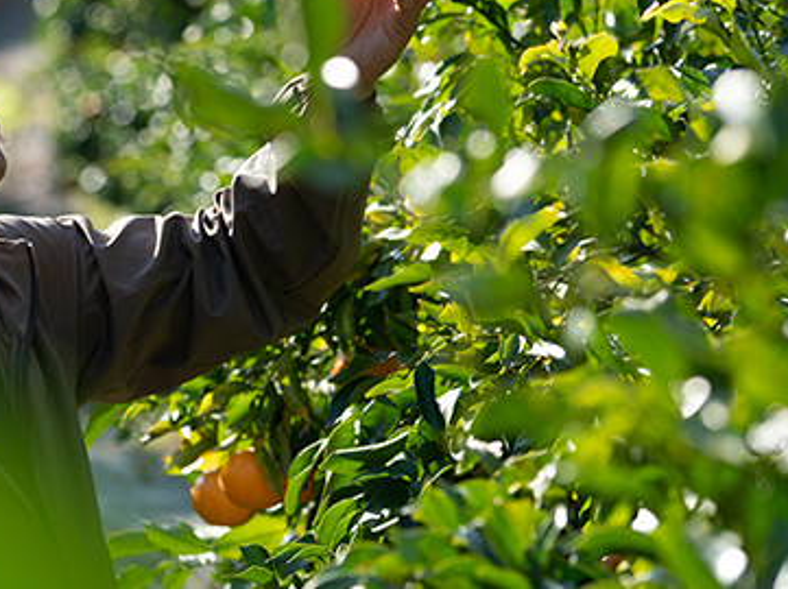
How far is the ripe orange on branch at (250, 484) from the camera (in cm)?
316.5
